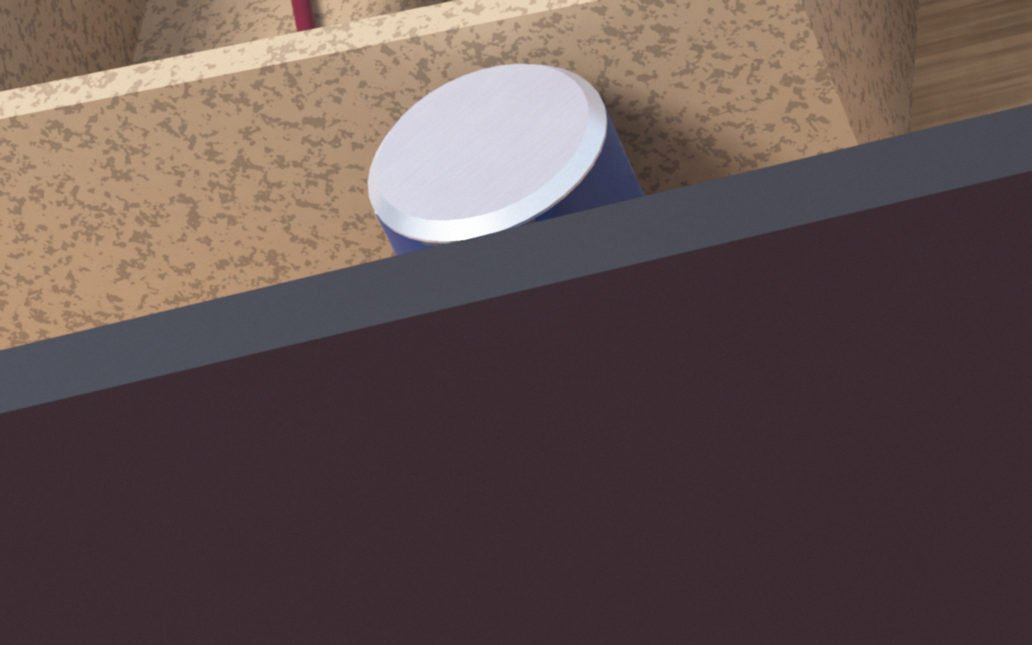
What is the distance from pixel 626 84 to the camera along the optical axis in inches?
55.62

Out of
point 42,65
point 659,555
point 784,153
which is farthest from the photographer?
point 42,65

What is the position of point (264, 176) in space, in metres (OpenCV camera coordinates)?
(-0.077, -0.045, 1.456)

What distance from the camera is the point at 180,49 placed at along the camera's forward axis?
5.407ft

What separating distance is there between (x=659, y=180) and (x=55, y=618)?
0.446m

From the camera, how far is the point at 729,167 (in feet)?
4.698

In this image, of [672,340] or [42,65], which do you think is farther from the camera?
[42,65]

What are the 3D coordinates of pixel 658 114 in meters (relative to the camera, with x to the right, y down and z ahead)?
(0.043, -0.062, 1.420)

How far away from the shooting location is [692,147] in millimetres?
1428

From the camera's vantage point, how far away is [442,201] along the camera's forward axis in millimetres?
1365

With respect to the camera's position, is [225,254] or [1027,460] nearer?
[1027,460]

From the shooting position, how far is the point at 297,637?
1033mm

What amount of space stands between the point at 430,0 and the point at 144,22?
0.112 m

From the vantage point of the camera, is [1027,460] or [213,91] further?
[213,91]

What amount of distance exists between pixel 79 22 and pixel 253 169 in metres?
0.181

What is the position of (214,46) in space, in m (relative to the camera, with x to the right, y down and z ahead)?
(-0.105, -0.096, 1.643)

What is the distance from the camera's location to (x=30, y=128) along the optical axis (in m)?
1.452

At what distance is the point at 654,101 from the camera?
1417mm

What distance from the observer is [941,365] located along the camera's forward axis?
3.183 ft

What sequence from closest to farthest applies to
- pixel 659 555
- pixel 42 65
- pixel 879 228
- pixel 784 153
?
pixel 879 228 → pixel 659 555 → pixel 784 153 → pixel 42 65

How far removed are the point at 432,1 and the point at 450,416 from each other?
64.7cm

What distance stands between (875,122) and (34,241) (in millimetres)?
267

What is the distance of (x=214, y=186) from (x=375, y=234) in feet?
0.170
